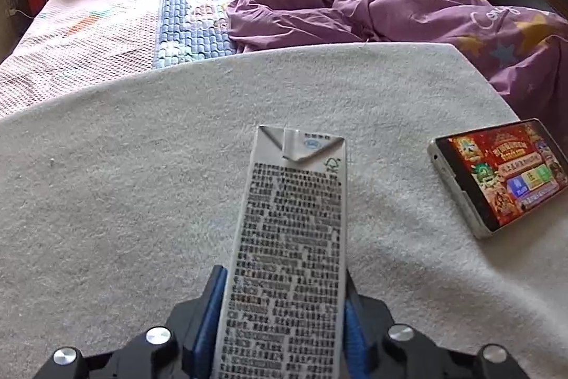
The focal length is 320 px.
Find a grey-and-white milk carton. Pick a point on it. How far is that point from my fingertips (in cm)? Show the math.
Where the fingertips would meet: at (280, 276), depth ≈ 13.1 cm
Grey-and-white milk carton: at (291, 231), depth ≈ 10.4 cm
Forward = object depth - fingertip depth = 10.4 - 13.1 = -2.7 cm
Right of the fingertips ≈ 0.4 cm
Down from the fingertips ≈ -2.2 cm
Straight-line distance = √(forward² + right² + down²) = √((-2.7)² + 0.4² + (-2.2)²) = 3.5 cm
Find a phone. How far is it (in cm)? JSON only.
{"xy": [501, 178], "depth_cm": 18.4}
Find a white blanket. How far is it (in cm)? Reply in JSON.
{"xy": [74, 241], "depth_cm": 14.4}
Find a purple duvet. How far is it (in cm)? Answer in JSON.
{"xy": [388, 0], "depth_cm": 69.5}
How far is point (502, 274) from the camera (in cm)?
15.6
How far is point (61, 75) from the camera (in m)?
0.699
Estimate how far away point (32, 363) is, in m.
0.106
